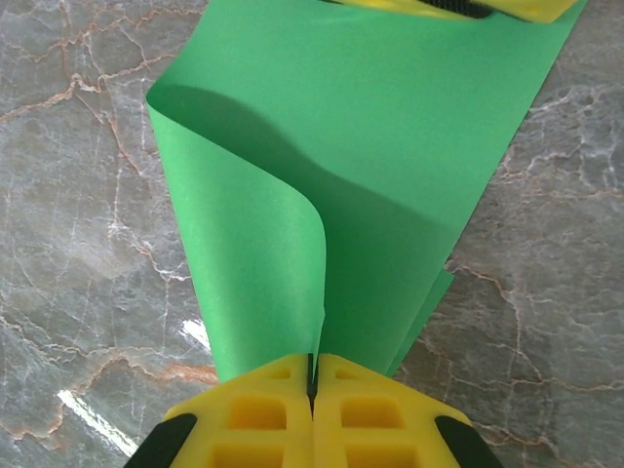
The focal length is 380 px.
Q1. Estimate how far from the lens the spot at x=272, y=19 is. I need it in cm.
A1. Its depth is about 10.6 centimetres.

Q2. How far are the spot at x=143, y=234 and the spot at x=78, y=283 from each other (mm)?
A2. Around 32 millimetres, point to point.

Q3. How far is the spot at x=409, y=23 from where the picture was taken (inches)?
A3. Close to 3.7 inches.

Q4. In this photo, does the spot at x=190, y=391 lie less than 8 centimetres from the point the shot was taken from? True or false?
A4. false

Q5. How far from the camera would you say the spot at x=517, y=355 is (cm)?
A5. 8.8 centimetres.

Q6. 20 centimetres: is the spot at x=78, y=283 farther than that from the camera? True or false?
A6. false

